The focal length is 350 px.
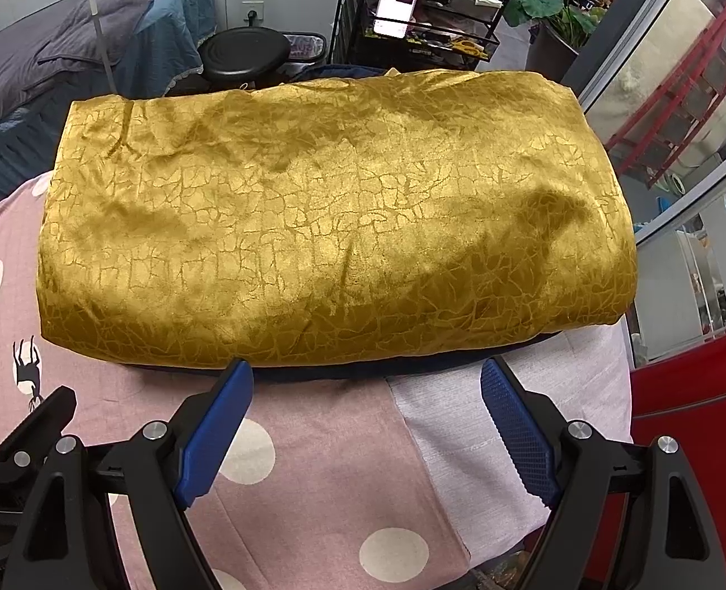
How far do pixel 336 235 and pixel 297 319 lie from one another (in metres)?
0.051

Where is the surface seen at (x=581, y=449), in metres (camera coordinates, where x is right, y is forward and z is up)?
(0.054, 0.066, -0.040)

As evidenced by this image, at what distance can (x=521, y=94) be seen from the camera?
0.221 meters

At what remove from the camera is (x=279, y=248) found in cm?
18.5

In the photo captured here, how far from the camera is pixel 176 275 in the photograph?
0.580 ft

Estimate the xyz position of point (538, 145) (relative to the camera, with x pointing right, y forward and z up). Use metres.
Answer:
(0.126, 0.205, 0.104)

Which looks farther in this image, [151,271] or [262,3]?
[262,3]

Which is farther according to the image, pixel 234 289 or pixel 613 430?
pixel 613 430

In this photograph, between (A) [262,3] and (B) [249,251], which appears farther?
(A) [262,3]

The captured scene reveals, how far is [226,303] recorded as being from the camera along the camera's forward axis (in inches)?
7.14

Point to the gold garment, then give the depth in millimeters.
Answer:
(333, 229), 186 millimeters

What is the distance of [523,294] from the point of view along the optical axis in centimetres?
20.4

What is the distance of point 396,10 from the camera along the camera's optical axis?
506 mm

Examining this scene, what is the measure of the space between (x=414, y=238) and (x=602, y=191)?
16.3 cm

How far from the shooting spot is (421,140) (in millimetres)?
198

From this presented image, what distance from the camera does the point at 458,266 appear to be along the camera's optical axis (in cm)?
19.0

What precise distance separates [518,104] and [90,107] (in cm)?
34.1

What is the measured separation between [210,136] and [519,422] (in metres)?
0.244
